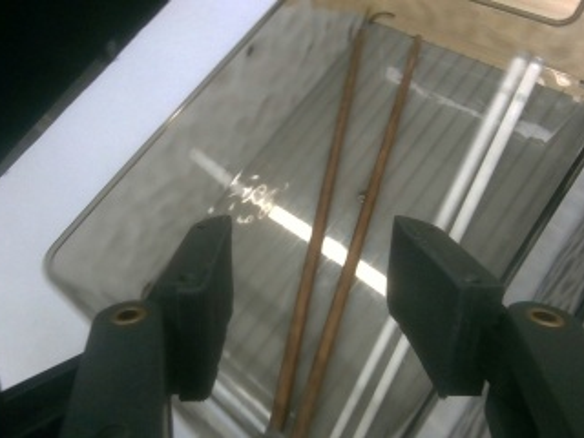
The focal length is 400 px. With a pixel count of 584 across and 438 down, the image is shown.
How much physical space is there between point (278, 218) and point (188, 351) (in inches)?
6.57

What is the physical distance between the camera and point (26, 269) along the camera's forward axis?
258 millimetres

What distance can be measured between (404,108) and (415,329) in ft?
0.620

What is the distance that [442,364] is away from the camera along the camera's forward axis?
0.252ft

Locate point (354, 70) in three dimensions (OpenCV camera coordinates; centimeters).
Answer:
(4.1, -9.8, 26.3)

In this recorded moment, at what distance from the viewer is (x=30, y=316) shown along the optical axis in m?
0.244

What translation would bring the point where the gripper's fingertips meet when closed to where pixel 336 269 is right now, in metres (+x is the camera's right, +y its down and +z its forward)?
(0.020, 0.021, 0.104)

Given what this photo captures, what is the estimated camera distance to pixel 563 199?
0.207m

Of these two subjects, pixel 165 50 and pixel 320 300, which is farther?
pixel 165 50

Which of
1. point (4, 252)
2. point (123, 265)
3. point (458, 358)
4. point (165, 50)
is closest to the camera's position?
point (458, 358)

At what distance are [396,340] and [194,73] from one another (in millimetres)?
232

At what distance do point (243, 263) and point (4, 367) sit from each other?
162 millimetres

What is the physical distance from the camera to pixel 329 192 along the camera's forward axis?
0.233 meters

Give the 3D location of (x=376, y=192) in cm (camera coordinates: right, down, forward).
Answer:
(4.8, -1.5, 22.8)

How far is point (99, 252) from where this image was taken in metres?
0.190

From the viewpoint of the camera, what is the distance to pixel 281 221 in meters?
0.234

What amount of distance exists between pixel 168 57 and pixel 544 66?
0.255 metres

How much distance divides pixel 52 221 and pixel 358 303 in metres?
0.215

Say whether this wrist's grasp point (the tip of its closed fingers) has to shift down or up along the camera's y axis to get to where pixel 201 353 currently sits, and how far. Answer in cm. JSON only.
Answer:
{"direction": "down", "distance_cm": 1.8}

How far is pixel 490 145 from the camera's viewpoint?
0.740 feet

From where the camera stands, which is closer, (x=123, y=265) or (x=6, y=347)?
(x=123, y=265)

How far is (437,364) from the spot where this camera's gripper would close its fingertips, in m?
0.047

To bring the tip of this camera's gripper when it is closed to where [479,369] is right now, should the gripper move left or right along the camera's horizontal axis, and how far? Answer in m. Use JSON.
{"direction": "right", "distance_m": 0.031}

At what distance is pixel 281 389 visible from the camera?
19.8 centimetres

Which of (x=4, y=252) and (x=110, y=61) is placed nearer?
(x=4, y=252)

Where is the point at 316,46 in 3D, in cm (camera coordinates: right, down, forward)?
(1.5, -10.8, 24.9)

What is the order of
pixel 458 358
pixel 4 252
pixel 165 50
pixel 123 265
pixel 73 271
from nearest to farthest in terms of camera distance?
pixel 458 358, pixel 73 271, pixel 123 265, pixel 4 252, pixel 165 50
